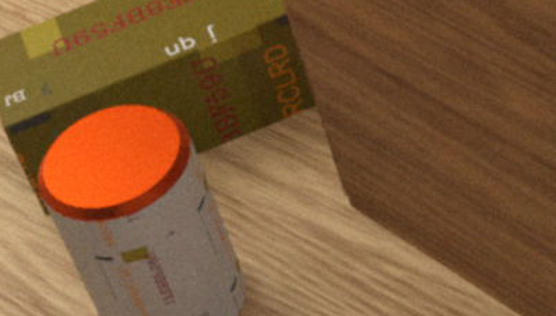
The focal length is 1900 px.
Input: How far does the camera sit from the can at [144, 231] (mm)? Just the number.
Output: 866
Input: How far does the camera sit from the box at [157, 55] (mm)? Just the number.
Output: 991
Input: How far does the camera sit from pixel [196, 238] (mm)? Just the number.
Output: 888
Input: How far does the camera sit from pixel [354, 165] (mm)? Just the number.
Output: 939
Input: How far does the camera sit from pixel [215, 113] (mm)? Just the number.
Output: 1017
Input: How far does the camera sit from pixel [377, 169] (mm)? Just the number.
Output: 920
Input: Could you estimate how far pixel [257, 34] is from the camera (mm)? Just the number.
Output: 992
